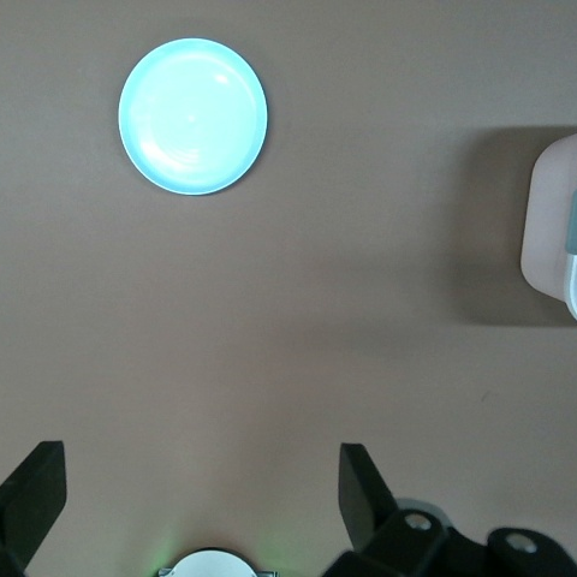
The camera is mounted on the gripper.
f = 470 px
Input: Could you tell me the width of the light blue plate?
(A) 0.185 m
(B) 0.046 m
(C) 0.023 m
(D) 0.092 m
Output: A
